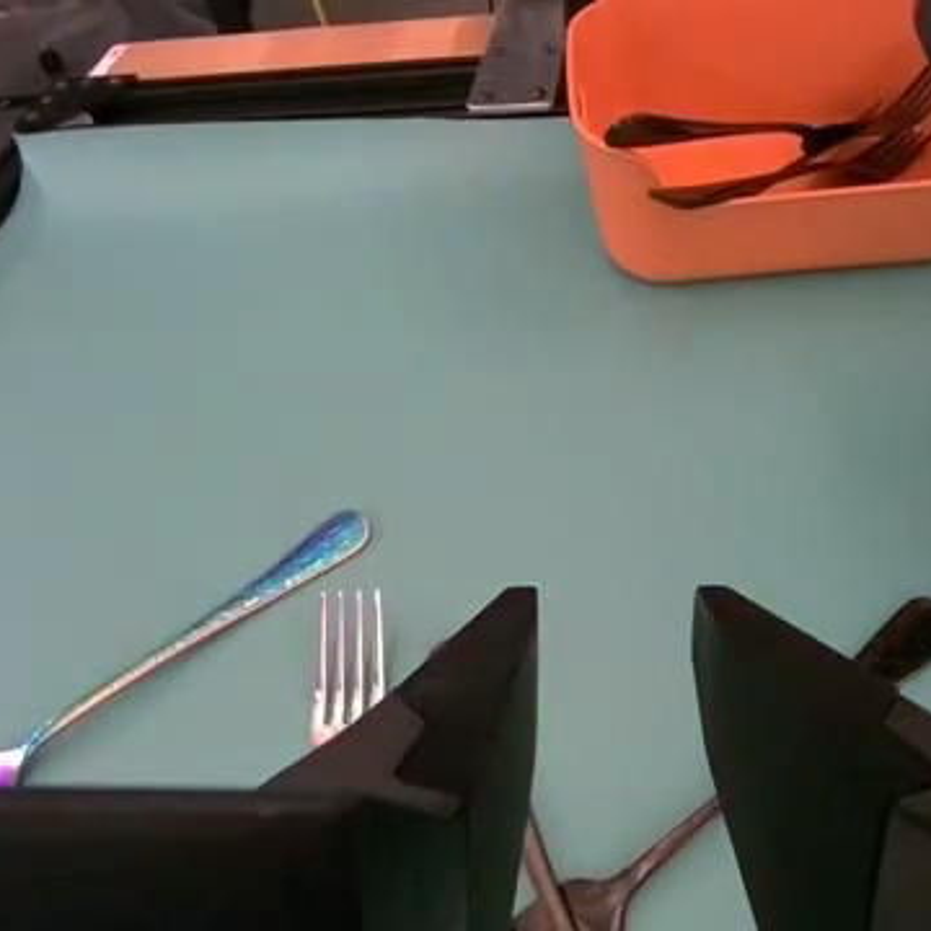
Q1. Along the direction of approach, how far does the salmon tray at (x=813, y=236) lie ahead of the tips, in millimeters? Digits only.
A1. 273

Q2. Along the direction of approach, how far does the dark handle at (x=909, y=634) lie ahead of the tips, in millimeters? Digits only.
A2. 138

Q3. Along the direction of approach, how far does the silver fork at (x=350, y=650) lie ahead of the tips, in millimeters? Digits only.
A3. 154

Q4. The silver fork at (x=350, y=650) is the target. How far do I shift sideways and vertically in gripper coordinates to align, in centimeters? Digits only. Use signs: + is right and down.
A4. -7.4, +10.1

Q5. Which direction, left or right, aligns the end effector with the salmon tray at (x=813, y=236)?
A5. right

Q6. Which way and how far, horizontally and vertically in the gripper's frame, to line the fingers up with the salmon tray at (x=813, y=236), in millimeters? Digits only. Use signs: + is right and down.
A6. +107, -29

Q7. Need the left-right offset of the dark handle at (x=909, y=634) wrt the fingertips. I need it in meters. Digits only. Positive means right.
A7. +0.110

